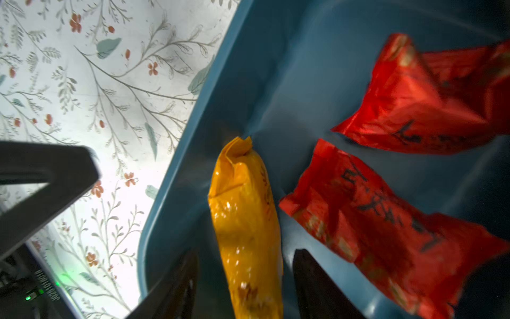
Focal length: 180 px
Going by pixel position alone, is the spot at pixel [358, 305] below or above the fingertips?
Below.

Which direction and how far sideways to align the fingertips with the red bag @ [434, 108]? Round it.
Right: 9 centimetres.

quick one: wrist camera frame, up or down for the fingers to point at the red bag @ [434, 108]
Up.

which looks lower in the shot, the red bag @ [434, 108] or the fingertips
The fingertips.

